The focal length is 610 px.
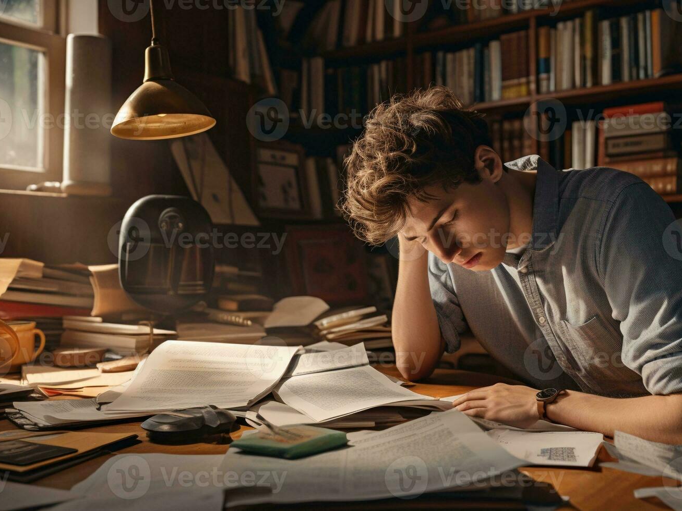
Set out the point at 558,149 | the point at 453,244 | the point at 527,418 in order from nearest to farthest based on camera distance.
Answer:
the point at 527,418, the point at 453,244, the point at 558,149

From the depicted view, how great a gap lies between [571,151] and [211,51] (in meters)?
1.44

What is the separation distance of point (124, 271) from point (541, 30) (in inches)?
70.3

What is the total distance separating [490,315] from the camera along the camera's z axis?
1395 mm

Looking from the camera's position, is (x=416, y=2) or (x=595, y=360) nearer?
(x=595, y=360)

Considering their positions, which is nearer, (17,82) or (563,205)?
(563,205)

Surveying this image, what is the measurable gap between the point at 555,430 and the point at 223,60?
201cm

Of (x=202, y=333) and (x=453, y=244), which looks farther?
(x=202, y=333)

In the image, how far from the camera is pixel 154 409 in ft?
3.18

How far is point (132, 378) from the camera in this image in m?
1.14

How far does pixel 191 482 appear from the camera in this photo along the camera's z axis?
2.18ft

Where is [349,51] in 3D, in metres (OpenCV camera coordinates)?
(0.04, -0.93, 2.80)

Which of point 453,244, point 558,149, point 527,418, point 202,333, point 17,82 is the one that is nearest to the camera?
point 527,418

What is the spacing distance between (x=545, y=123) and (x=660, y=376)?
5.69 feet

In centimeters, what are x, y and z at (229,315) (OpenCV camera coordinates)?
(-30, 16, 169)

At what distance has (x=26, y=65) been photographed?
2.03 meters

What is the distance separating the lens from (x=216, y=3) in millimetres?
2389

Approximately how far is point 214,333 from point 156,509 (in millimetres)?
959

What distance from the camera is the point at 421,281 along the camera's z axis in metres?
1.37

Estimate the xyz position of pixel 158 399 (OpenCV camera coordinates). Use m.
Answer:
(-0.30, 0.24, 1.03)

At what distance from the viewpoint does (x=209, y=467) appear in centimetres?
71

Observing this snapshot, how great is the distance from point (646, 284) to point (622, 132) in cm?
149

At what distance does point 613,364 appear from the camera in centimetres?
111
